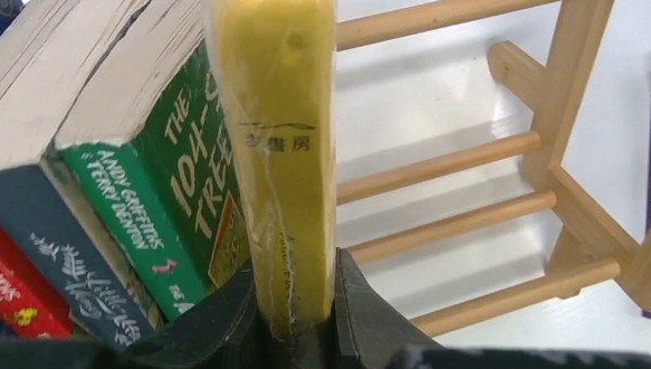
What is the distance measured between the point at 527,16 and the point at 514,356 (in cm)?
44.4

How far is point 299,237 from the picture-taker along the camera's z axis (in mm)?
76

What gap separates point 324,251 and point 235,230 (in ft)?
0.41

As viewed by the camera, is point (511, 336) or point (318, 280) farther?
point (511, 336)

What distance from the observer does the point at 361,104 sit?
39.2 cm

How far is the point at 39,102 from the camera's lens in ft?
0.46

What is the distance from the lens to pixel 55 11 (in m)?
0.19

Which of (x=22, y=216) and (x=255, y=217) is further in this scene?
(x=22, y=216)

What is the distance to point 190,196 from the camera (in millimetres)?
157

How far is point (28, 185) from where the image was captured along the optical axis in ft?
0.41

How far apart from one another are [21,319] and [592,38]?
1.059 feet

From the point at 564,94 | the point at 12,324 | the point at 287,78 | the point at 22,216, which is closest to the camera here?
the point at 287,78

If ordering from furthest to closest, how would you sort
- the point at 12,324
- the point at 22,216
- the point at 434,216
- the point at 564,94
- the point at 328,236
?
1. the point at 434,216
2. the point at 564,94
3. the point at 12,324
4. the point at 22,216
5. the point at 328,236

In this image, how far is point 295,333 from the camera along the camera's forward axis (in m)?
0.09

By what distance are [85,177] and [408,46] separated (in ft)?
1.05

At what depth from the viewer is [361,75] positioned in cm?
39.4

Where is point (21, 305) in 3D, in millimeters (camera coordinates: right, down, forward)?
(-94, 38, 147)

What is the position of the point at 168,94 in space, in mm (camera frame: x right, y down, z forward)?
(-47, -26, 144)

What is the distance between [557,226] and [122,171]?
1.233 ft

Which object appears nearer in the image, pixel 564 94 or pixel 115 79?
pixel 115 79

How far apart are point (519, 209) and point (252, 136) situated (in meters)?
0.33

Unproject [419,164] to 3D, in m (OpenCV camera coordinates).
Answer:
(0.068, -0.014, 0.353)

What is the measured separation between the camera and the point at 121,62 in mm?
154
